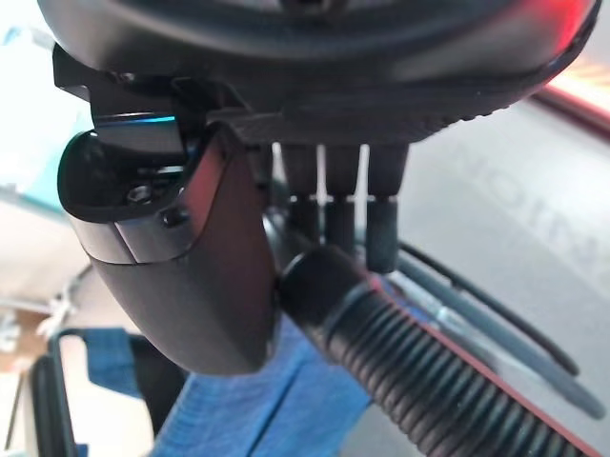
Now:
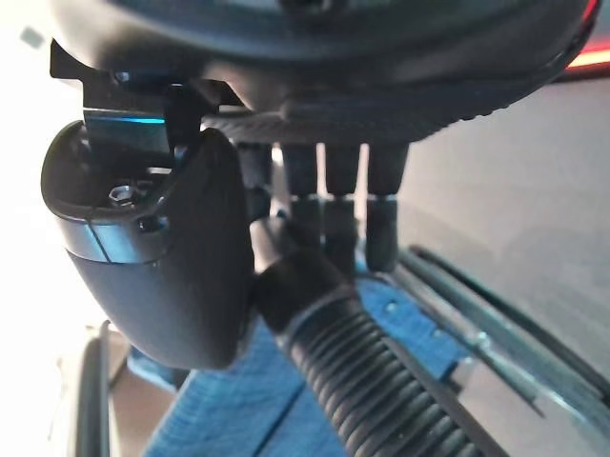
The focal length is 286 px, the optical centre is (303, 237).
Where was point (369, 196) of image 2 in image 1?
[369, 197]
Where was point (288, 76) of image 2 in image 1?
on the gripper
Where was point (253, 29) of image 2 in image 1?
on the gripper
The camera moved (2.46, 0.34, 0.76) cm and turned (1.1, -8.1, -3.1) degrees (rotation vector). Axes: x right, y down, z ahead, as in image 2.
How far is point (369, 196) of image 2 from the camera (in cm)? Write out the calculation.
Match in image 1: (369, 197)
Lens distortion: small
Corrected for the turn = (369, 197) rotated by (-1.1, 8.1, 3.1) degrees = (415, 206)
Shift in x = 415 - 369 = 46 px
Pixels from centre = 415 - 303 = 112 px
Depth = (focal length * move right - pixels from centre * move ahead) / shift = (286 * 2.46 - 112 * 0.76) / 46 = (703.56 - 85.12) / 46 = 618.44 / 46 = 13.4 cm
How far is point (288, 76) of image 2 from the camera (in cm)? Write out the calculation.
Match in image 1: it moves with the camera, so can't triangulate
Estimated depth: about 5.0 cm
